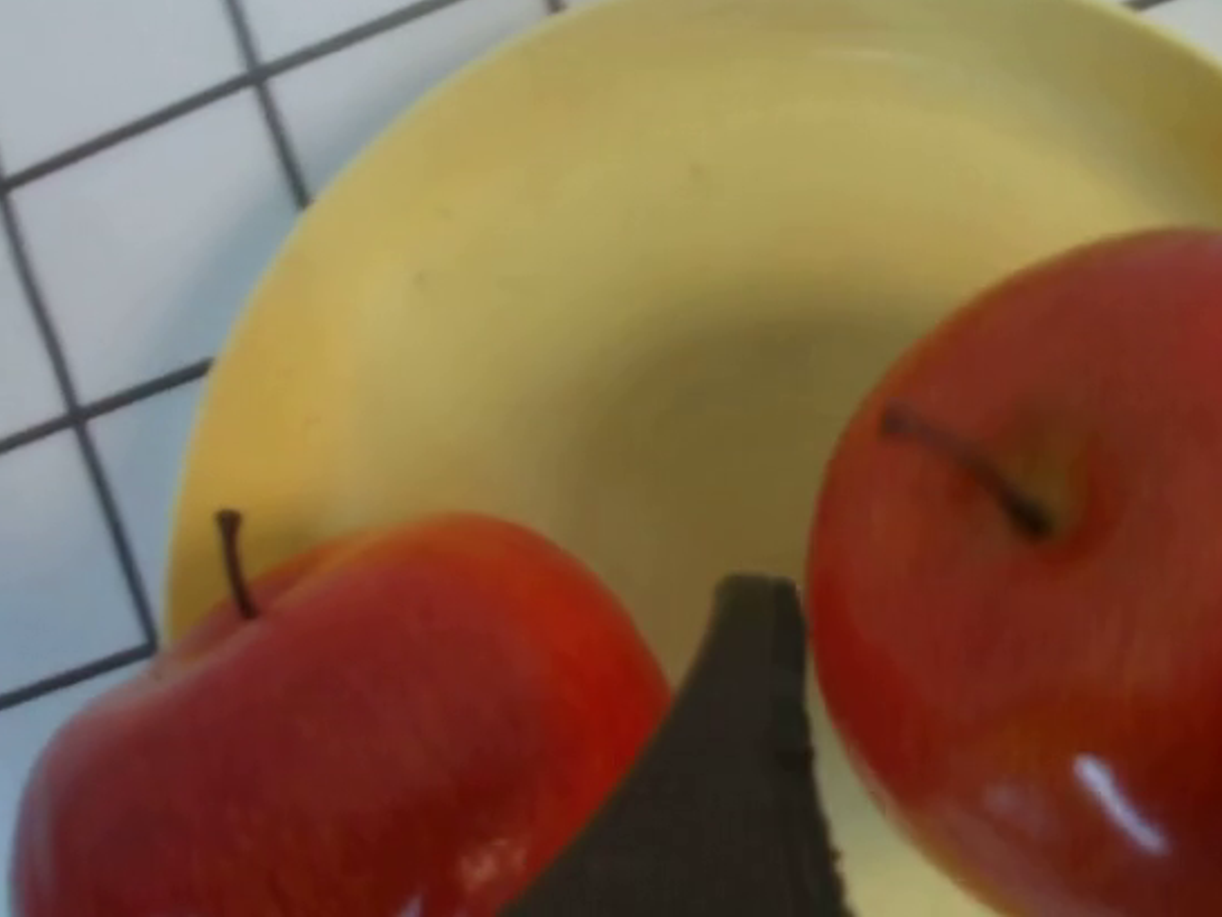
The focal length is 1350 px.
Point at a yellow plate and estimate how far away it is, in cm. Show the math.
Location: (664, 245)
Edges: (168, 592), (1171, 43)
Apparent span = √((1171 - 168)² + (592 - 43)²) = 1143 px
Physical span ≈ 16.7 cm
Depth = focal length × physical span / apparent span = 1350 × 16.7 / 1143 = 19.7 cm
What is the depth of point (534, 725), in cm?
15.2
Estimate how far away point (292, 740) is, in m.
0.146
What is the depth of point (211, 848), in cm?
14.1
